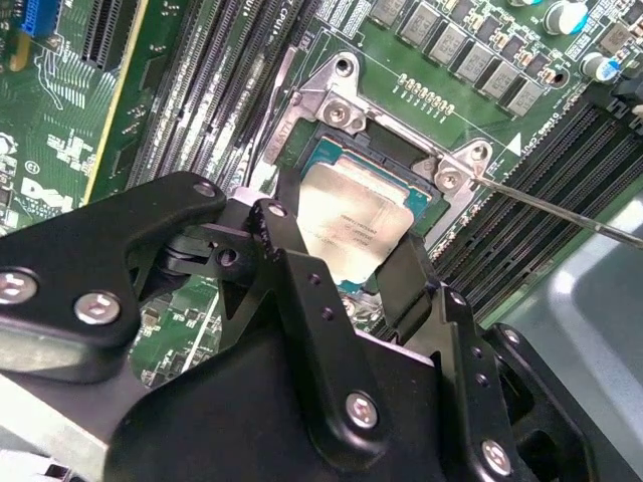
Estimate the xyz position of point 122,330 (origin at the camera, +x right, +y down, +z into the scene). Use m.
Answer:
(-0.031, 0.014, 0.061)

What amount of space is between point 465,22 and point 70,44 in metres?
0.12

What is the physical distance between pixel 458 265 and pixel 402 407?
10.0 cm

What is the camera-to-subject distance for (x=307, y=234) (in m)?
0.15

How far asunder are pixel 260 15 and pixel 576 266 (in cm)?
15.4

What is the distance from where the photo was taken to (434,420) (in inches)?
3.11

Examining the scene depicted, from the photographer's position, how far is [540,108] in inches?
5.27

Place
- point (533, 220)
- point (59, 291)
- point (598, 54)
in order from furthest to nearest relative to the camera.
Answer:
point (533, 220) > point (598, 54) > point (59, 291)

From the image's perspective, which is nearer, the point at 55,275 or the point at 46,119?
the point at 55,275

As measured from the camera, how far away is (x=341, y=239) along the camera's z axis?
0.15m

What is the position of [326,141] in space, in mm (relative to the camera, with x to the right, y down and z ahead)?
(2, -33, 134)

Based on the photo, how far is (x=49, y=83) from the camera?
132 millimetres

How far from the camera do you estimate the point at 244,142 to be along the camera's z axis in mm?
140

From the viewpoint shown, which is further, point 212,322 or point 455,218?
point 212,322

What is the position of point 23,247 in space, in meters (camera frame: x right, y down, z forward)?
(-0.049, 0.002, 0.065)

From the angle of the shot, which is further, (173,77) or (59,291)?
(173,77)

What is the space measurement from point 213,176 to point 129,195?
0.191 feet

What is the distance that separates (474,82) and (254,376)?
0.360ft

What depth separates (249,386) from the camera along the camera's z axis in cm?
6.7

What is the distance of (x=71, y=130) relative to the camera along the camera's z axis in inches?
5.53

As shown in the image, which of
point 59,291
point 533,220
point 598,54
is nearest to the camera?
point 59,291

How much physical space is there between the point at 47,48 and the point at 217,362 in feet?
0.40

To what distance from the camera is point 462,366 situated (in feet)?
0.29
